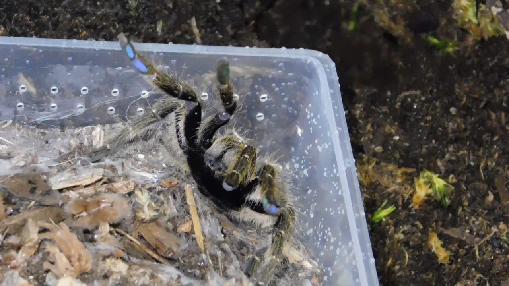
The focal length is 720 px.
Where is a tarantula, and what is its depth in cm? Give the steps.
Location: (217, 159)
Edge pixels: (119, 35), (286, 243)
Span in the image = sqrt((286 - 119)**2 + (243 - 35)**2) = 267 px
Actual span ~ 8.8 cm
Depth = focal length * actual span / span in the image = 720 * 8.8 / 267 = 23.7 cm
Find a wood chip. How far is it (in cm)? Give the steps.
Location: (105, 188)
Edge pixels: (65, 193), (134, 185)
Span in the image = sqrt((134 - 65)**2 + (193 - 185)**2) = 69 px
Actual span ~ 2.4 cm
Depth = focal length * actual span / span in the image = 720 * 2.4 / 69 = 25.0 cm
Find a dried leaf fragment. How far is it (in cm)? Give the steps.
Location: (99, 209)
Edge pixels: (65, 211), (130, 206)
Span in the image = sqrt((130 - 65)**2 + (211 - 206)**2) = 65 px
Actual span ~ 2.1 cm
Depth = focal length * actual span / span in the image = 720 * 2.1 / 65 = 23.3 cm
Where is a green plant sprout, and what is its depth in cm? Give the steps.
Location: (438, 186)
Edge pixels: (424, 171), (450, 202)
Span in the image = sqrt((450 - 424)**2 + (202 - 171)**2) = 40 px
Actual span ~ 1.6 cm
Depth = focal length * actual span / span in the image = 720 * 1.6 / 40 = 28.8 cm
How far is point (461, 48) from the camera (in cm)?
30.1
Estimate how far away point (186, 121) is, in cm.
23.8
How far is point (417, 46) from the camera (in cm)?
30.3
